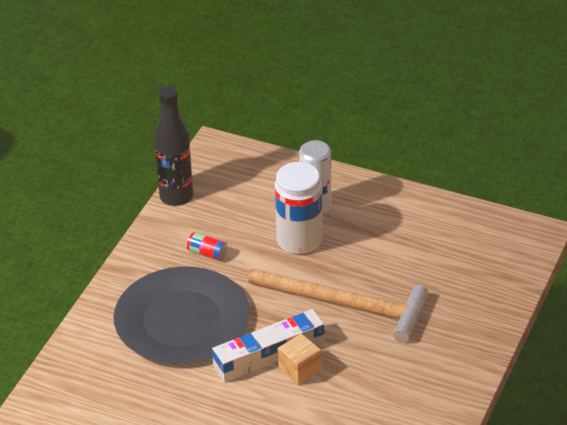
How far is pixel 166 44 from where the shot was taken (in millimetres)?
4794

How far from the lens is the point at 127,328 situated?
122.42 inches

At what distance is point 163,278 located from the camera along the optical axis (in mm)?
3193

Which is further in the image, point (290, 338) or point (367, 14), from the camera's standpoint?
point (367, 14)

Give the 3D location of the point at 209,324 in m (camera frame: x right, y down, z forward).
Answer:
(-0.120, 0.182, 3.122)

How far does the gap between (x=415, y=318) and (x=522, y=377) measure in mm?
894

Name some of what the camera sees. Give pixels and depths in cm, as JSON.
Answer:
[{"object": "jar", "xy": [299, 207], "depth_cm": 316.7}, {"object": "battery", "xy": [206, 246], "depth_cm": 322.4}]

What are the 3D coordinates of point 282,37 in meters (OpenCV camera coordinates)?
(-0.003, -0.438, 4.804)

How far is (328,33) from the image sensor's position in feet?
15.792

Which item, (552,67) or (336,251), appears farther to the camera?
(552,67)

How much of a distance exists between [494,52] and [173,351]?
1.909 meters

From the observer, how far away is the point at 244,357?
3.016 metres

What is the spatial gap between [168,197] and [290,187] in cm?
27.9

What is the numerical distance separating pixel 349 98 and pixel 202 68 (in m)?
0.381

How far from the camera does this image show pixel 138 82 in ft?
15.367

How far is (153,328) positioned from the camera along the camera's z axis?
3.120 meters

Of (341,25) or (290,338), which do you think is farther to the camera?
(341,25)

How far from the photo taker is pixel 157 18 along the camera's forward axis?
192.02 inches
